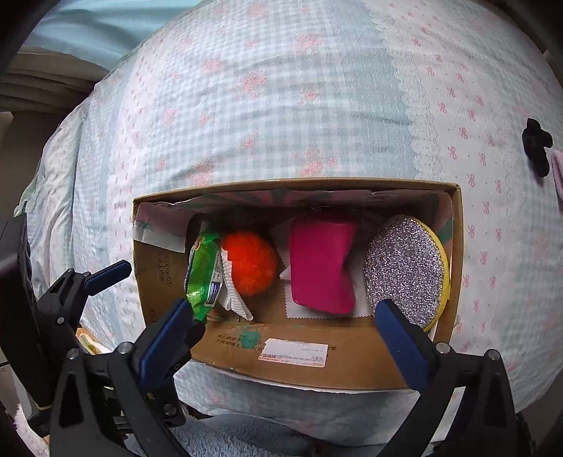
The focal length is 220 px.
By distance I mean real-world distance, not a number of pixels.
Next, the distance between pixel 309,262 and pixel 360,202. Around 73 mm.
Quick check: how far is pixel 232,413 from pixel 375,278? ~367 mm
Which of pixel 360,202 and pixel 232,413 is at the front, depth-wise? Going with pixel 360,202.
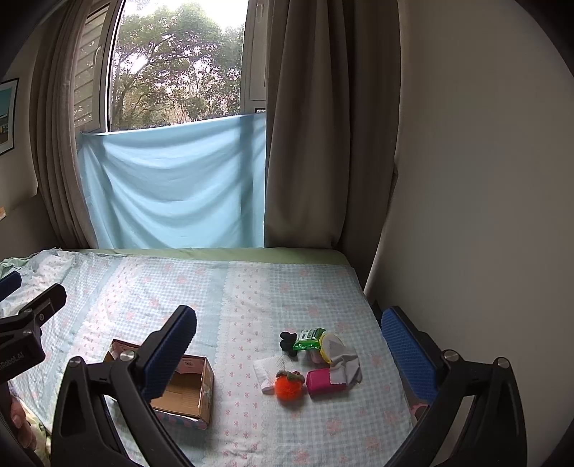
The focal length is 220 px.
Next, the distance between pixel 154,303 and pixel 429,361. Around 888 mm.
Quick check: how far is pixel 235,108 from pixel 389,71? ~755 mm
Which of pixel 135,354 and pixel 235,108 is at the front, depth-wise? Going with pixel 135,354.
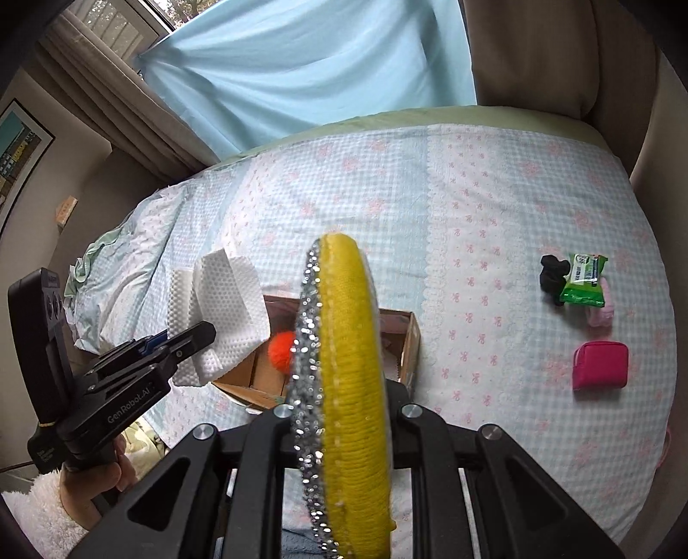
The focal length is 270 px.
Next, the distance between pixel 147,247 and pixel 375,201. Around 892 mm.
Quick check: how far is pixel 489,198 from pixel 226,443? ~532 mm
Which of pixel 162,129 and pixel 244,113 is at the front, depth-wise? Going with pixel 162,129.
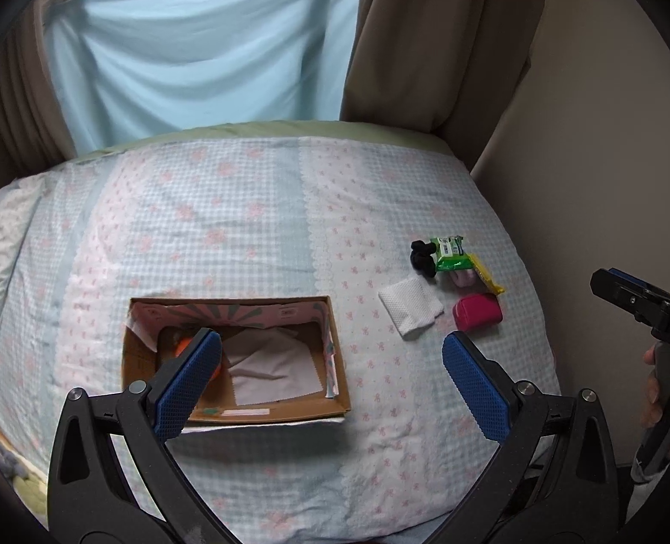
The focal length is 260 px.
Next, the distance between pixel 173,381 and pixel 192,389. Around 12 mm.
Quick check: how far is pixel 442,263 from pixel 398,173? ~308 mm
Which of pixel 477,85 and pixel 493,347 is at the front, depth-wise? Going with pixel 493,347.
